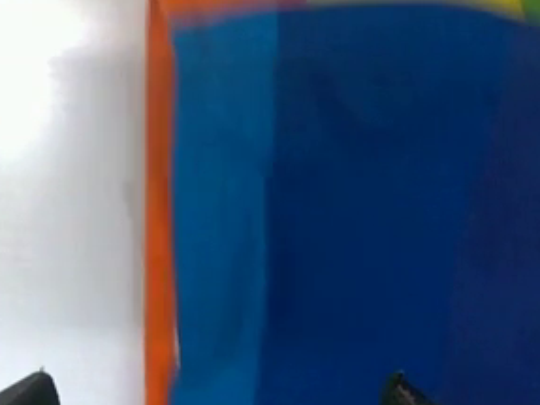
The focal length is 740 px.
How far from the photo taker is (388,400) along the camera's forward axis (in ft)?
0.431

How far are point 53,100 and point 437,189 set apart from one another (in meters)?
0.137

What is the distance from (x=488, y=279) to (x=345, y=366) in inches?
2.41

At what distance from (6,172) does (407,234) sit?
14.4 cm

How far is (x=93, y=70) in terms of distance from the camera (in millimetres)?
254

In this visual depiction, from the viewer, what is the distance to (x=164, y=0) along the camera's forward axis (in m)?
0.239

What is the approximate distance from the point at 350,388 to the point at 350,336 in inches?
0.86

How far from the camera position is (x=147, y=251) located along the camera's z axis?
26.1cm

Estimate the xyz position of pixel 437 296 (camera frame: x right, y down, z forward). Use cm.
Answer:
(6.2, 3.4, 26.6)

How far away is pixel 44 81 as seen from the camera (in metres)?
0.253

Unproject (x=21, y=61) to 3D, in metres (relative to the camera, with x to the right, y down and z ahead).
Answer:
(-0.084, -0.048, 0.251)

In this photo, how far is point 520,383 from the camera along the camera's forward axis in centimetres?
27.6

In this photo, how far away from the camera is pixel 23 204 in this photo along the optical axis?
0.854 feet

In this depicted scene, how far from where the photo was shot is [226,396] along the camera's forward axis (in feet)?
0.868

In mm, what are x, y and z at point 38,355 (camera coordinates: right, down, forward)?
(-89, 58, 273)

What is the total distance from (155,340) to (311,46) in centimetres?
11.8

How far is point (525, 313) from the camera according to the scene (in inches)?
10.68

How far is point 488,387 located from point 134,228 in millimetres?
147
